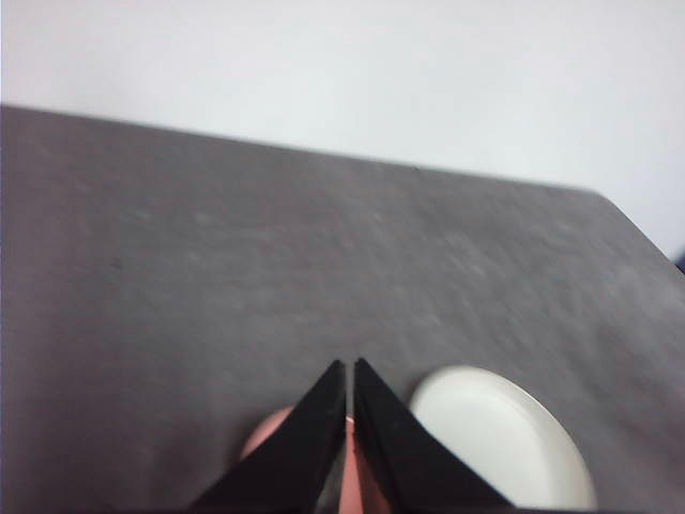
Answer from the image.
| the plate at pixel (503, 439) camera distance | 52.9 cm |
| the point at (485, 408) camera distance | 55.0 cm |
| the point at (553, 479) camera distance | 51.3 cm |
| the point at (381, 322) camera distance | 59.7 cm |
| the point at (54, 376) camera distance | 41.0 cm |
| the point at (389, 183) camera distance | 85.3 cm |
